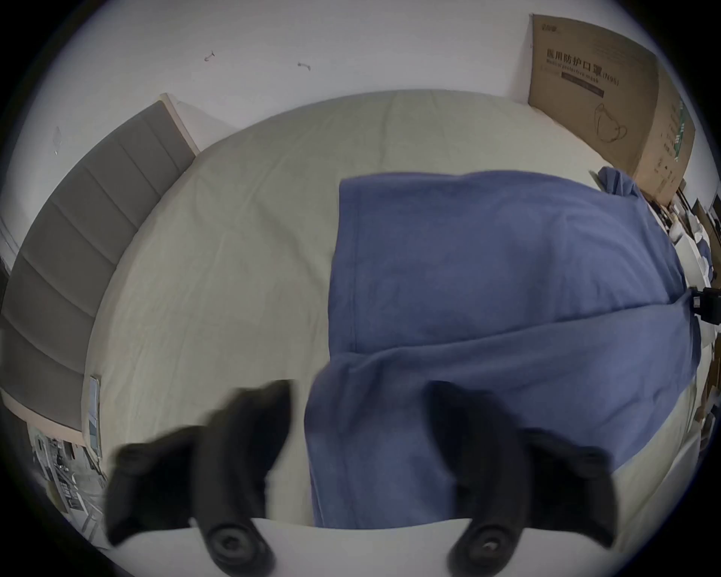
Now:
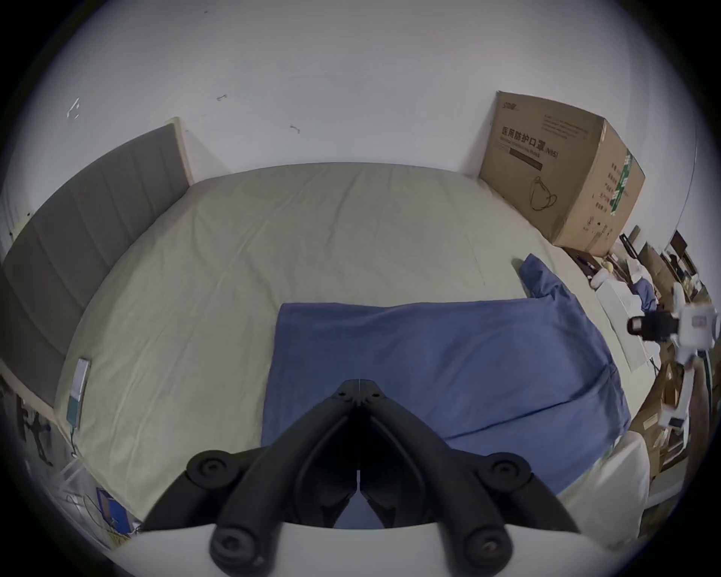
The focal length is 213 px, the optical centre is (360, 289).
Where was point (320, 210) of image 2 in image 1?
[358, 132]
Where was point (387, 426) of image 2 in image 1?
on the gripper
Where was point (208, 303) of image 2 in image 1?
[206, 282]
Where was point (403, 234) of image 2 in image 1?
[484, 150]
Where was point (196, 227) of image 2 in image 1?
[199, 189]
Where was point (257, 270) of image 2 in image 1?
[274, 217]
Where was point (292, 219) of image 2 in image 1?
[320, 147]
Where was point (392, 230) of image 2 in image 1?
[467, 145]
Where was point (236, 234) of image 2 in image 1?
[244, 181]
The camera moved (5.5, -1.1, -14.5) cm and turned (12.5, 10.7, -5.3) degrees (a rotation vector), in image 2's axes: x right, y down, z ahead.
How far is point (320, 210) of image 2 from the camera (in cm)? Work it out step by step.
Match in image 1: (358, 132)
Lens distortion: too large to triangulate
Estimated depth: about 51.4 cm
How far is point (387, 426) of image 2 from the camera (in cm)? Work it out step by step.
Match in image 1: it moves with the camera, so can't triangulate
Estimated depth: about 6.8 cm
